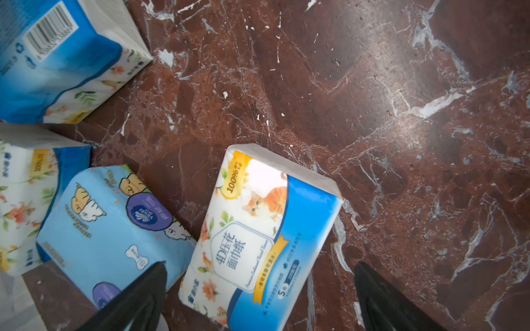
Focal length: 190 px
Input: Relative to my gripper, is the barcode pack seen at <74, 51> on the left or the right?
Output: left
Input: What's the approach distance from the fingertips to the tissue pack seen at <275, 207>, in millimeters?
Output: 39 mm
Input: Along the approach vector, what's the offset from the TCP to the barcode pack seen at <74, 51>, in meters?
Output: 0.111 m
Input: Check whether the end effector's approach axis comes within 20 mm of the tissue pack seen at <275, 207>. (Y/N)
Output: Y
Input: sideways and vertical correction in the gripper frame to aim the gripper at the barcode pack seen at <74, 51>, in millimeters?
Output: left: 153 mm; up: 97 mm
